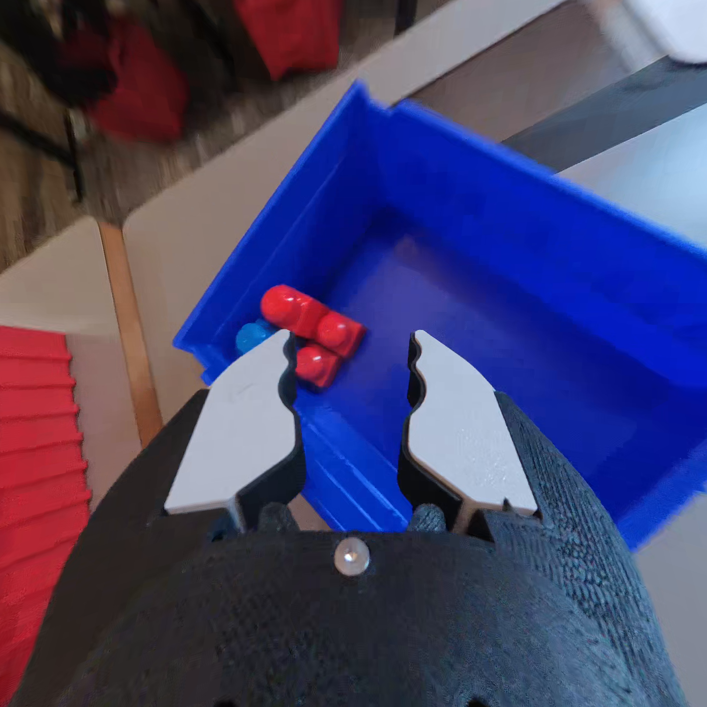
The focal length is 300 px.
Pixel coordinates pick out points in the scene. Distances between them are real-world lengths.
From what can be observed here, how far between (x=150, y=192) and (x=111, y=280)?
4.793 ft

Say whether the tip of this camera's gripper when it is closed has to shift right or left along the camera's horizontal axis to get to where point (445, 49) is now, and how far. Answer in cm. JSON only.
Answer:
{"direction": "right", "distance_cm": 8.6}

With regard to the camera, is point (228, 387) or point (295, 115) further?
point (295, 115)

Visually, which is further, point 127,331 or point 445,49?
point 127,331

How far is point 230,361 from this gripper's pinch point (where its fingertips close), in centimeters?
13.5

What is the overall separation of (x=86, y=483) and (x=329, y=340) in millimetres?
326

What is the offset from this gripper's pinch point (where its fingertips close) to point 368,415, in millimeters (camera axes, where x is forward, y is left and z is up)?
(122, -14, -64)

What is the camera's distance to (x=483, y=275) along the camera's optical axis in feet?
0.81

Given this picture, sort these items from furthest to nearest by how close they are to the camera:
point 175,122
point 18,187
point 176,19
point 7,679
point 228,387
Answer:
point 18,187 > point 176,19 > point 175,122 > point 7,679 > point 228,387

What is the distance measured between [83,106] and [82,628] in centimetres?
193.1

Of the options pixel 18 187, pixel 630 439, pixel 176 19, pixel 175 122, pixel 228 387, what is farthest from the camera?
pixel 18 187

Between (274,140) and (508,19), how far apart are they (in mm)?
240

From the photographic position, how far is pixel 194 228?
0.35 meters

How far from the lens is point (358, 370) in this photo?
10.74 inches

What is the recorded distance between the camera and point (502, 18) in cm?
26.2

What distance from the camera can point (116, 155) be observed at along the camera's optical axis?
152.4cm

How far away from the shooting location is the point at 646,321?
0.17m

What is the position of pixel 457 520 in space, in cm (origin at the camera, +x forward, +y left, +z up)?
(6.5, -2.3, -3.7)

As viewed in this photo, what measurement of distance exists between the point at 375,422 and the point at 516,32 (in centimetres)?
36.1

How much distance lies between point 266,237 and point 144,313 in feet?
0.81

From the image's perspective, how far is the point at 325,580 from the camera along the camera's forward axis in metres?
0.05

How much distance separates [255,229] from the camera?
198mm

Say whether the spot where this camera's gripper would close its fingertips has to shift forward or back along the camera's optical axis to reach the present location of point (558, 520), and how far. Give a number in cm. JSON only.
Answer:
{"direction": "back", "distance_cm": 8.5}

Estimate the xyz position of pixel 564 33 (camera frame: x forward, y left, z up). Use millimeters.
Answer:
(245, -175, 265)

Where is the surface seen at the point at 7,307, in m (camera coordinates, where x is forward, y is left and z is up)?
(0.397, 0.463, 0.062)

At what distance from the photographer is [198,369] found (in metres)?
0.33

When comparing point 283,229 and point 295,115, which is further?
point 295,115
